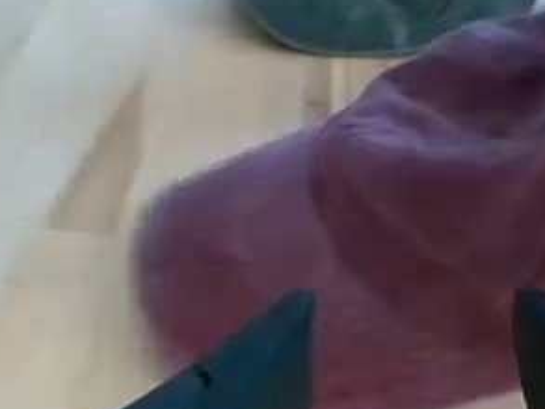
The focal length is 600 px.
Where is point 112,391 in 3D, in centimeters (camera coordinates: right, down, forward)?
(-5.7, 6.8, 23.2)

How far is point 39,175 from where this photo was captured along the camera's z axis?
0.999 feet

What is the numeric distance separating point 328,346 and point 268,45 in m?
0.237

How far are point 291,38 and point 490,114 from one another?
22.3 centimetres

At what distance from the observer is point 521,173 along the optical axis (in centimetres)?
14.9

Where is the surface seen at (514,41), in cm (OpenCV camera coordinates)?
(7.1, -4.8, 17.0)

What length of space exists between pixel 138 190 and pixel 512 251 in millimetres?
193

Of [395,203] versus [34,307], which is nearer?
[395,203]

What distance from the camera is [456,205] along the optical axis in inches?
6.38

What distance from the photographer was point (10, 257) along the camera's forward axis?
0.273 metres

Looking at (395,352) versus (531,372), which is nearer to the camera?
(531,372)

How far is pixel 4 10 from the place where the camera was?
0.398 m

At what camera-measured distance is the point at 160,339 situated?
0.796 ft

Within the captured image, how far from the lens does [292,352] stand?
0.084 metres

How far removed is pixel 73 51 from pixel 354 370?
10.43 inches

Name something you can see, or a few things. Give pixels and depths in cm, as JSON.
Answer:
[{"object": "hat", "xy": [506, 207], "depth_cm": 15.3}]

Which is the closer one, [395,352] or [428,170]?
[428,170]

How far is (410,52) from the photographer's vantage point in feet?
1.238
